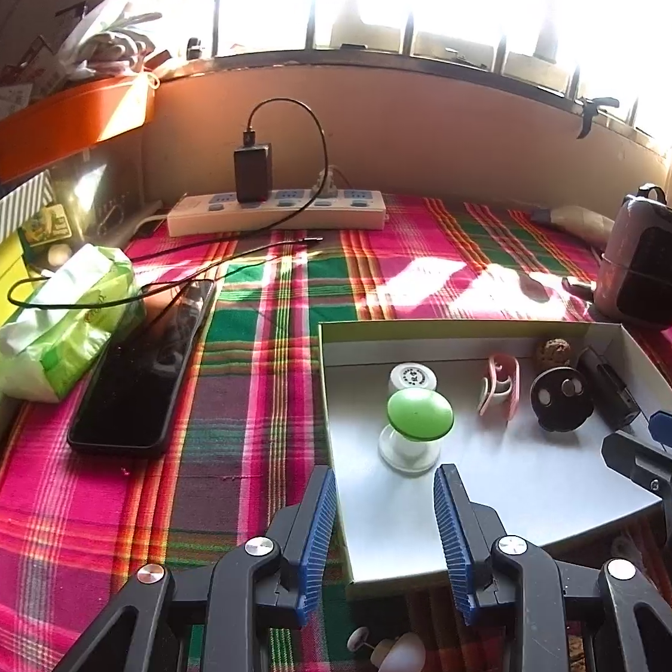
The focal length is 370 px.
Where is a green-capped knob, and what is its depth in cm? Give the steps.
Location: (421, 414)
Edges: (387, 414), (452, 414)
Span in pixels = 452 - 387 = 65 px
Actual span ~ 3.2 cm
Depth = focal length * actual span / span in pixels = 370 * 3.2 / 65 = 18.2 cm
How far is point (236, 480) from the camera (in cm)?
17.6
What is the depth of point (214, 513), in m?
0.16
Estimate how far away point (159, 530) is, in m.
0.15
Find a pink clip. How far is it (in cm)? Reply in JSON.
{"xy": [501, 384], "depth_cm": 22.3}
